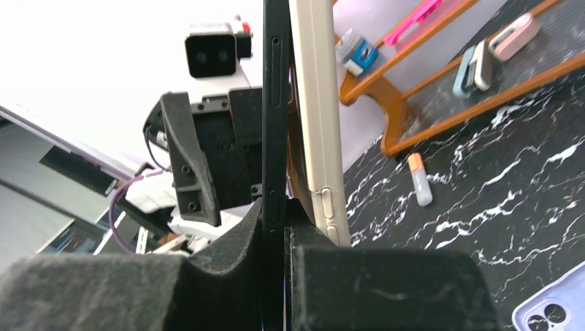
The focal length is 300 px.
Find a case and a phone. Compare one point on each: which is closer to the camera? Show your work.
Case: at (319, 89), depth ≈ 9.9 cm
Phone: at (551, 312), depth ≈ 26.4 cm
Comparison: 9.9 < 26.4
Closer to the camera: case
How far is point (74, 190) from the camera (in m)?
2.871
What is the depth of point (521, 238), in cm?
32.2
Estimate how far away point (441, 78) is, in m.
0.611
